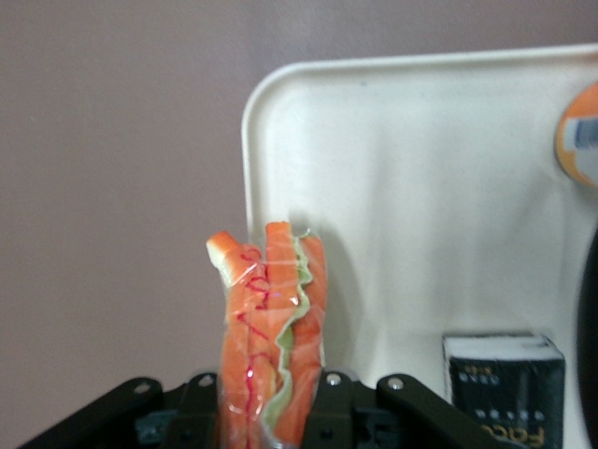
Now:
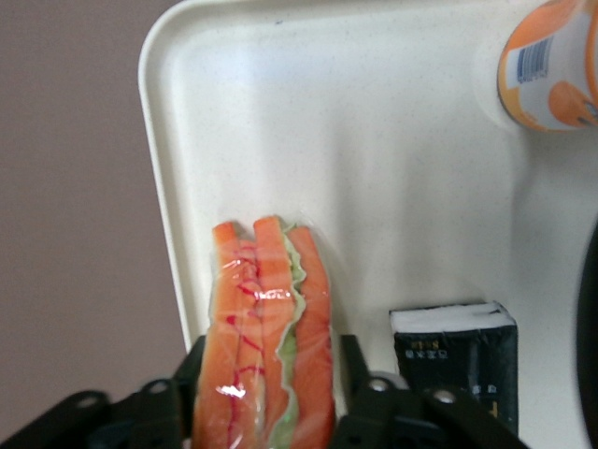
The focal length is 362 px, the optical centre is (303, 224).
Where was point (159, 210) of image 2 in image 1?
[243, 233]
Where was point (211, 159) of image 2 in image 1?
[294, 193]
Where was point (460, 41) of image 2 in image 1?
[522, 107]
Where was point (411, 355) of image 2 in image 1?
[465, 378]
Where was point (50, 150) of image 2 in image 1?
[156, 176]
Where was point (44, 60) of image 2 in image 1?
[162, 104]
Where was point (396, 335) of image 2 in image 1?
[451, 359]
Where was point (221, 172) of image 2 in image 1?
[302, 204]
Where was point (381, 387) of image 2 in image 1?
on the gripper
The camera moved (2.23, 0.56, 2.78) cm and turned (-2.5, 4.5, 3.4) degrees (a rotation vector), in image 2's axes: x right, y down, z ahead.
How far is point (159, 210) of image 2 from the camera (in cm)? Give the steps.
Same point in image 1: (243, 233)
Lens distortion: small
Without the rotation = (243, 233) rotated by (2.5, -4.5, -3.4) degrees = (214, 222)
Shift in x = 214 - 159 = 55 px
Pixels from centre = 214 - 303 = -89 px
Depth = (focal length × move right - pixels from centre × move ahead) / shift = (362 × 2.23 - (-89) × 2.78) / 55 = (807.26 - (-247.42)) / 55 = 1054.68 / 55 = 19.2 cm
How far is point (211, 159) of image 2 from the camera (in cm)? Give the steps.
Same point in image 1: (294, 193)
Lens distortion: small
Without the rotation = (294, 193) rotated by (2.5, -4.5, -3.4) degrees = (263, 178)
Shift in x = 263 - 211 = 52 px
Pixels from centre = 263 - 303 = -40 px
Depth = (focal length × move right - pixels from centre × move ahead) / shift = (362 × 2.23 - (-40) × 2.78) / 52 = (807.26 - (-111.2)) / 52 = 918.46 / 52 = 17.7 cm
